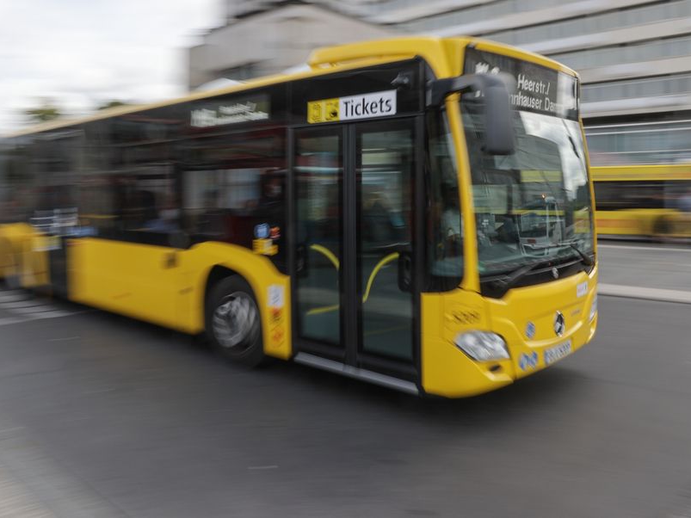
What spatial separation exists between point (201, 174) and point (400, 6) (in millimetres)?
56984

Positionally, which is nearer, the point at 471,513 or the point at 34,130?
the point at 471,513

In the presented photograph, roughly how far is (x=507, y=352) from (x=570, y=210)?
155cm

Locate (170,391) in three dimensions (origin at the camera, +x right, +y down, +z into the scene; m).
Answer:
(-1.58, 1.19, 5.82)

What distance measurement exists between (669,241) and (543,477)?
70.1 feet

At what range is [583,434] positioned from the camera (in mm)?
4815

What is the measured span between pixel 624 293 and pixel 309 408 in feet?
24.8

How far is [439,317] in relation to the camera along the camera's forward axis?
15.6 ft

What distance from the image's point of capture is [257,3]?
4038 centimetres

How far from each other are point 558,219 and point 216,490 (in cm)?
343

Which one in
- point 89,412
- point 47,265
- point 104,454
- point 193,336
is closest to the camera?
point 104,454

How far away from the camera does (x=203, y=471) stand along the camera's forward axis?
414 cm

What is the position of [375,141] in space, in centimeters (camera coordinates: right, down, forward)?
(24, -93, 515)

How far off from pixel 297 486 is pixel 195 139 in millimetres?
4099

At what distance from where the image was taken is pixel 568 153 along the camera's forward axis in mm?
5662

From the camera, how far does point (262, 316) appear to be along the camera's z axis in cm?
619

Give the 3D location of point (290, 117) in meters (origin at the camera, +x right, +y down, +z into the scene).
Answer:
(-0.49, -1.27, 5.83)

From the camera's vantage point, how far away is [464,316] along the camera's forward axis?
4.67m

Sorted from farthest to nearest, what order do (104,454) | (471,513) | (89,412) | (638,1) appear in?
1. (638,1)
2. (89,412)
3. (104,454)
4. (471,513)

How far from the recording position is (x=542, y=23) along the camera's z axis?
169ft

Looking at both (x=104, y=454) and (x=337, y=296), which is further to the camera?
(x=337, y=296)

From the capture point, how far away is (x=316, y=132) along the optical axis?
18.4 feet

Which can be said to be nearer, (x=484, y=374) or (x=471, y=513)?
(x=471, y=513)
